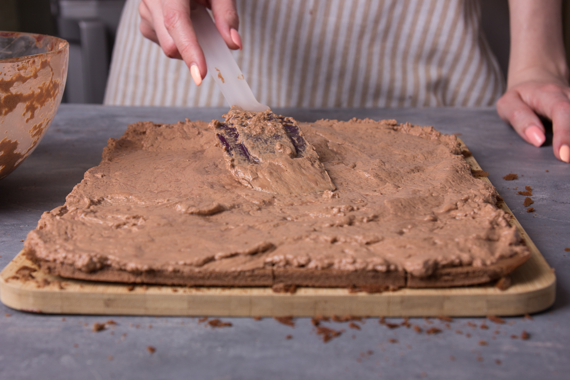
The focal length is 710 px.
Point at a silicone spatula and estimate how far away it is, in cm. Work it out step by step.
Location: (222, 62)
Endpoints: (193, 2), (253, 111)
Apparent span = √((253 - 193)² + (111 - 2)²) = 124 px
Physical span ≈ 10.0 cm
Distance from the camera = focal length × physical span / apparent span = 710 × 10.0 / 124 = 57.3 cm
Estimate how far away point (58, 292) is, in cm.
39.0
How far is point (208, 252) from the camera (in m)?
0.402
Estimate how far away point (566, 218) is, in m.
0.487
